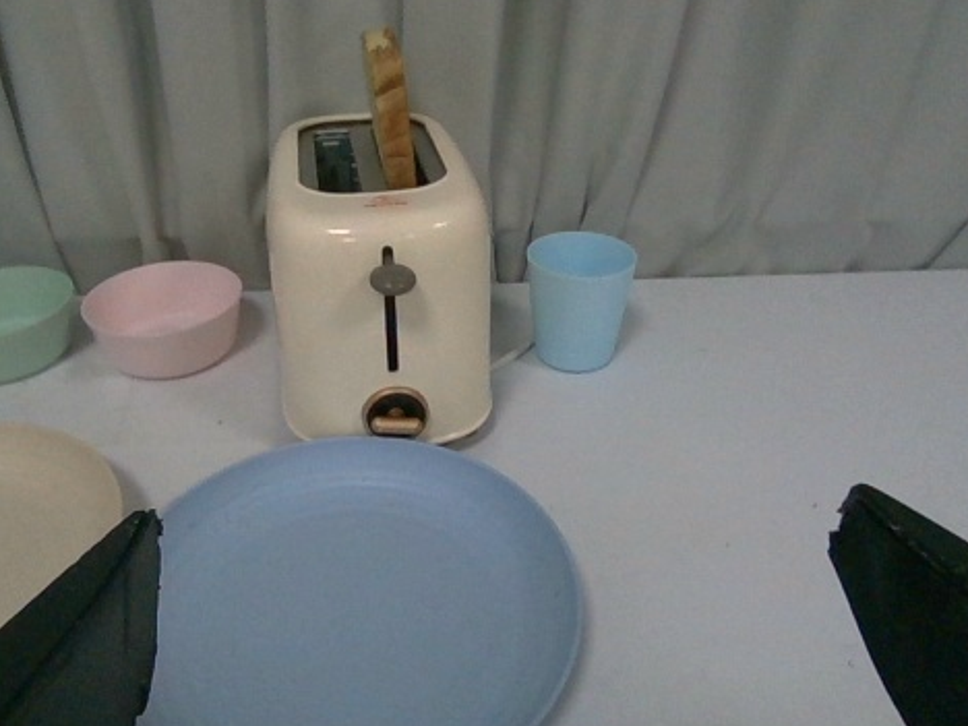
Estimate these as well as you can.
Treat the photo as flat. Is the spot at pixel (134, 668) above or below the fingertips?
In the photo, the spot at pixel (134, 668) is below the fingertips.
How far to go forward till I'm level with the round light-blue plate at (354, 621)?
About 20.4 centimeters, forward only.
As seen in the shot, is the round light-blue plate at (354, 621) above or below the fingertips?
The round light-blue plate at (354, 621) appears below the fingertips in the shot.
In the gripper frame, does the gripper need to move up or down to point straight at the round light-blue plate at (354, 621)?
It's down.
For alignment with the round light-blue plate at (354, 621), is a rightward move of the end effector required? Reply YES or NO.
NO.
